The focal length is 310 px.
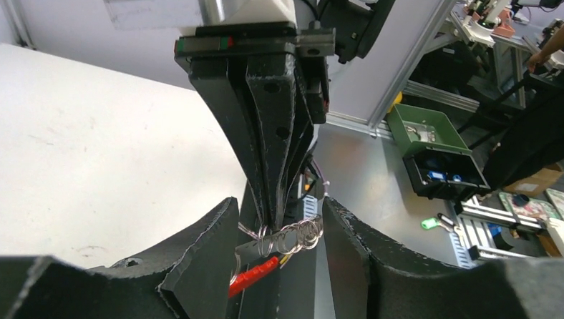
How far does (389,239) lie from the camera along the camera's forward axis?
0.093m

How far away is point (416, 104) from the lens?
2.455 metres

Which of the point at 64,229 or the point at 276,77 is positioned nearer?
the point at 276,77

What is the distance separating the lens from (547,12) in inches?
85.62

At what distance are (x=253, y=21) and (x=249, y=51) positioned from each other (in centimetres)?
1.5

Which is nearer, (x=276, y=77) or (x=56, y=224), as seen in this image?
(x=276, y=77)

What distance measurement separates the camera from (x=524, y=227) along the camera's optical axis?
2.668 feet

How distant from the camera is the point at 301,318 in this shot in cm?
52.5

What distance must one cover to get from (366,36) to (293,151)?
0.355m

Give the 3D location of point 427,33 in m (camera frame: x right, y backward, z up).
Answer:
(0.343, -0.727, 0.295)

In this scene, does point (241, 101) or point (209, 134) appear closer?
point (241, 101)

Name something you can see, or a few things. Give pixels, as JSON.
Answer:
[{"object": "keyring", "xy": [296, 234]}]

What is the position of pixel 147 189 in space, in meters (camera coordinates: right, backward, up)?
(-0.270, -0.622, -0.061)

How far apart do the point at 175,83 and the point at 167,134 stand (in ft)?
0.775

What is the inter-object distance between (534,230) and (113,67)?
1.249 m

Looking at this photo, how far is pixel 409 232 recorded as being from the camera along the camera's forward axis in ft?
2.340

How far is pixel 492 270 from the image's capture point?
34 mm

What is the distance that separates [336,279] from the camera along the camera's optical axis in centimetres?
11.5
